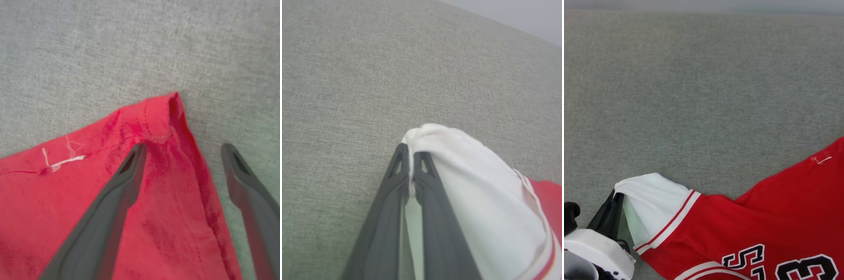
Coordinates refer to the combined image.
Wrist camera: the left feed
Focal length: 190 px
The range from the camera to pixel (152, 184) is 11 centimetres.
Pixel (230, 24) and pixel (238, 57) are 2 centimetres apart.
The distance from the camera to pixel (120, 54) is 11 centimetres.
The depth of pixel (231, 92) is 9 centimetres.
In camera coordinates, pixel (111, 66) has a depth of 12 centimetres.
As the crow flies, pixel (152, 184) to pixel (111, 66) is 7 centimetres.
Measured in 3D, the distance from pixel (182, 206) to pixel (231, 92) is 7 centimetres.
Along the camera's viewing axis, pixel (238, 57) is 9 centimetres out.
